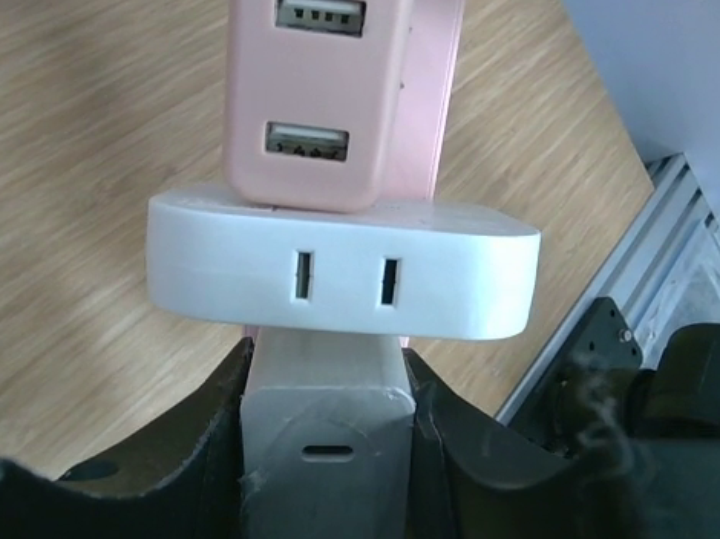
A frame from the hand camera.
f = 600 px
Between the wooden table near [5, 147] and the pale grey plug near [322, 532], the one more in the foreground is the pale grey plug.
A gripper closing on the white two-slot adapter near [463, 277] needs an opening of about 2 cm.
The distance of the wooden table near [5, 147] from the pink charger near [317, 71] is about 22 cm.
The object referred to as the white two-slot adapter near [463, 277] is roughly 6 cm long.
